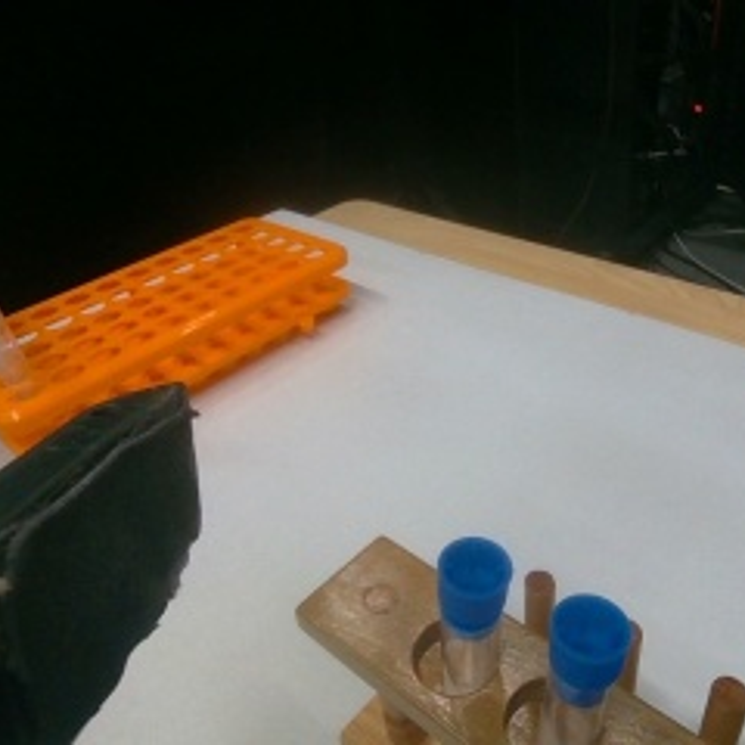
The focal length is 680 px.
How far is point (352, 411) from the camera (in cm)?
40.2
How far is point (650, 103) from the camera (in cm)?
177.7
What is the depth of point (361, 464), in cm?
36.2
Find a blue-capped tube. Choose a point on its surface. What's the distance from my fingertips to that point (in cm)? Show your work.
Where the fingertips would meet: at (508, 411), depth ≈ 11.2 cm
Blue-capped tube: at (473, 560), depth ≈ 14.8 cm
Ahead = object depth - fingertip depth = 14.8 - 11.2 = 3.6 cm
Right of the fingertips ≈ -0.5 cm
Down from the fingertips ≈ 3.5 cm
Total distance = √(ahead² + right² + down²) = √(3.6² + (-0.5)² + 3.5²) = 5.0 cm
